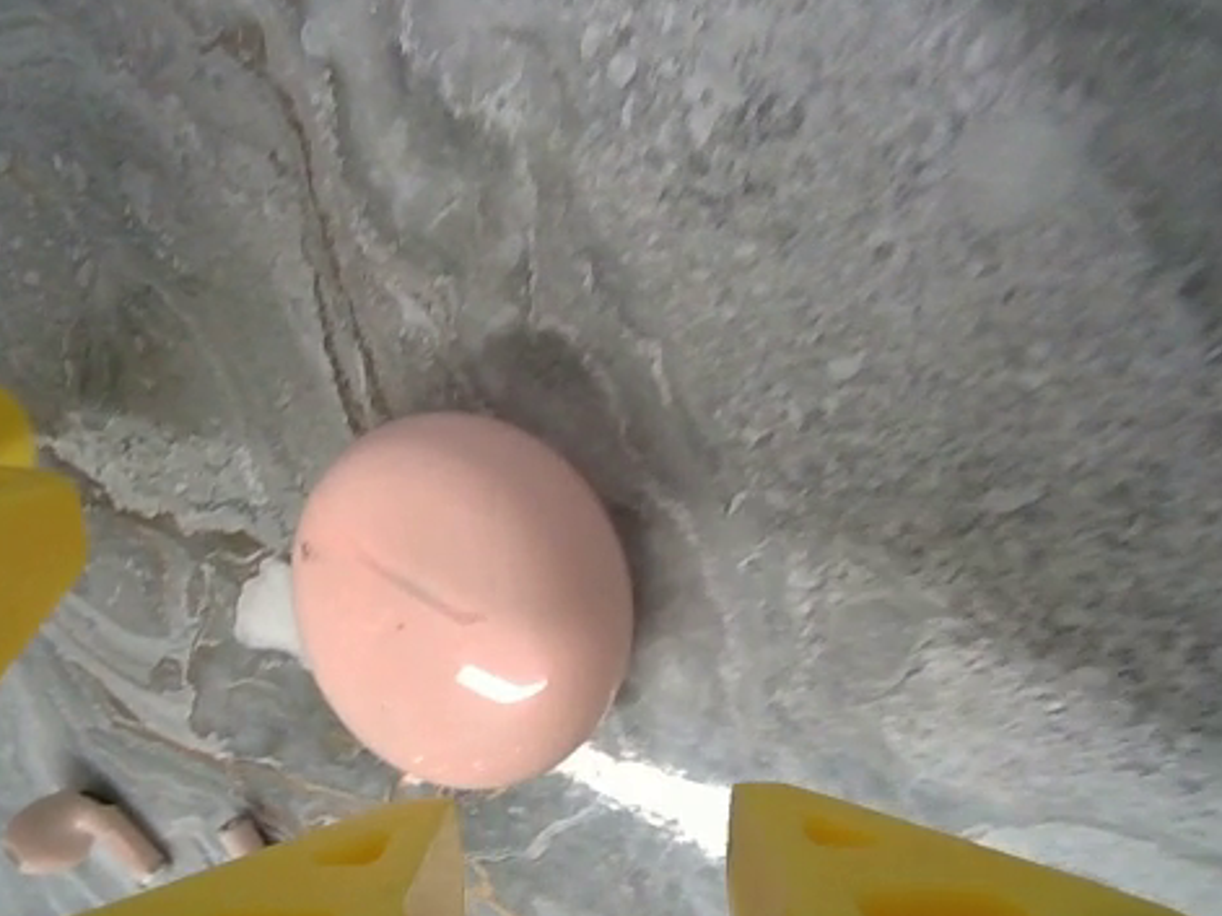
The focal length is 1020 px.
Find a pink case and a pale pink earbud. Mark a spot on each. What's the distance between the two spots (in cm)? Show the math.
Pink case: at (468, 598), depth ≈ 11.5 cm
Pale pink earbud: at (73, 826), depth ≈ 19.4 cm
Offset across the image ≈ 10.2 cm
Depth offset = 19.4 - 11.5 = 7.9 cm
Total distance = √(offset across the image² + depth offset²) = √(10.2² + 7.9²) = 12.9 cm
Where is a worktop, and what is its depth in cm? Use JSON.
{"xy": [994, 219], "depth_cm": 10.5}
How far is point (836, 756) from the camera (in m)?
0.122
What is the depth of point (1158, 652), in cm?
10.3
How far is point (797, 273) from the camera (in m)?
0.116
